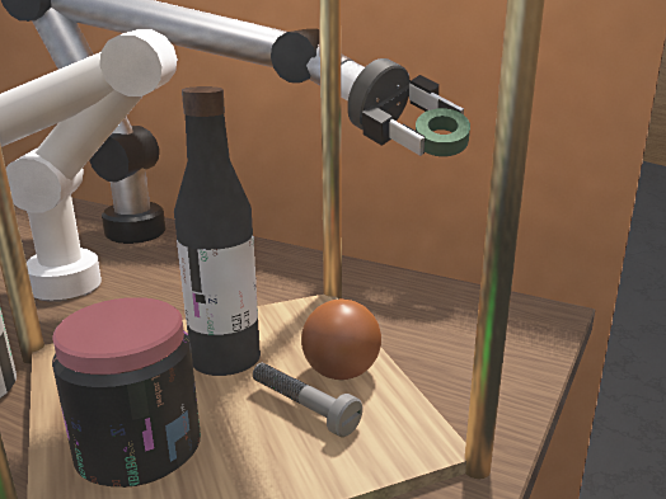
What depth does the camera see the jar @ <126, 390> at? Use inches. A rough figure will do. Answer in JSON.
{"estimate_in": 16}
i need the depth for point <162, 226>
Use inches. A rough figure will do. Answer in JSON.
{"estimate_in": 35}
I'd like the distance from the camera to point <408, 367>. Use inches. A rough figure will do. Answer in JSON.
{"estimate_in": 23}
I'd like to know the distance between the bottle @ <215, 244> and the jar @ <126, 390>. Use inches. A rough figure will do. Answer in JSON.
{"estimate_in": 6}
